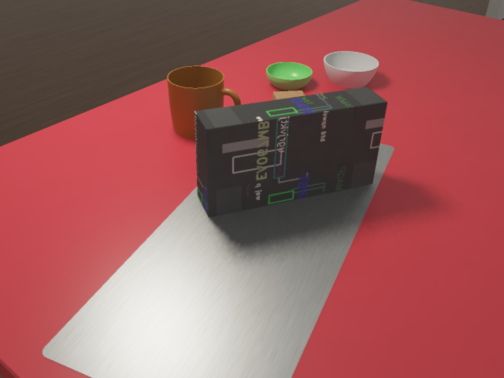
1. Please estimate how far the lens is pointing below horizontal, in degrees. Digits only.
34
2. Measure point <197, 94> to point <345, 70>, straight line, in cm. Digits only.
31.0
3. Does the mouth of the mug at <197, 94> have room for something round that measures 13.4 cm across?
No
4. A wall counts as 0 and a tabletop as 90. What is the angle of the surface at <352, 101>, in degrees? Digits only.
90
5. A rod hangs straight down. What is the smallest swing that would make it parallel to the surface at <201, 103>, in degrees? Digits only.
1
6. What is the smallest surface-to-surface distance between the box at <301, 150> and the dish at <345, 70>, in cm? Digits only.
25.3
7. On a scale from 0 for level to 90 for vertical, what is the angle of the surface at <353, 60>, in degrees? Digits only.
71
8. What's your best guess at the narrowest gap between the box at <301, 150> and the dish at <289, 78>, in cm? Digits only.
24.6
